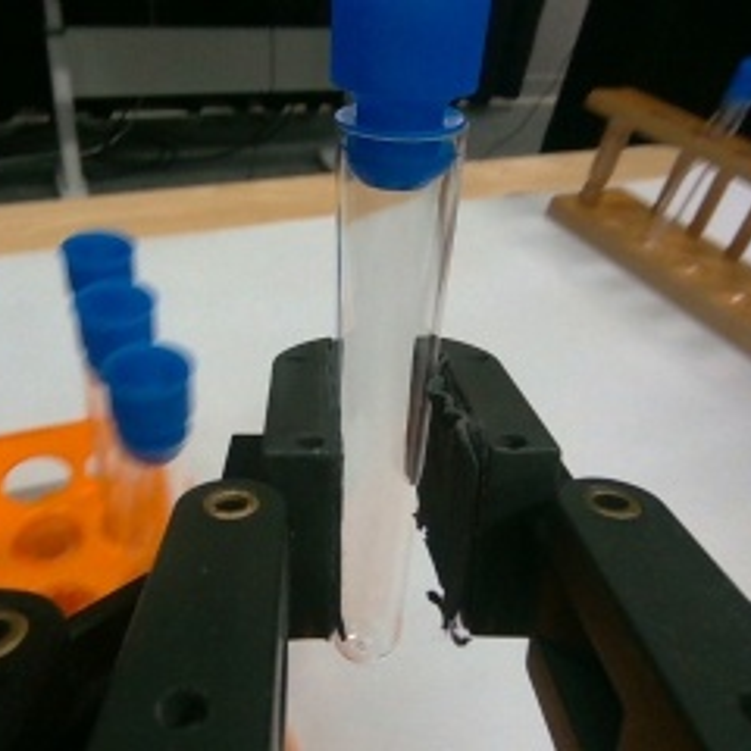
camera frame: the location of the blue stopper located at (98, 251) relative to the blue cap located at (148, 367), as left/right, up/down, forward/back distances? [millimeters] Positive means left and up and forward. Return JSON.
=> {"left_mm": 18, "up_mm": 26, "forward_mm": 26}
Given a 33 mm finger opening, is the blue cap located at (148, 367) too wide? Return JSON.
=> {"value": false}
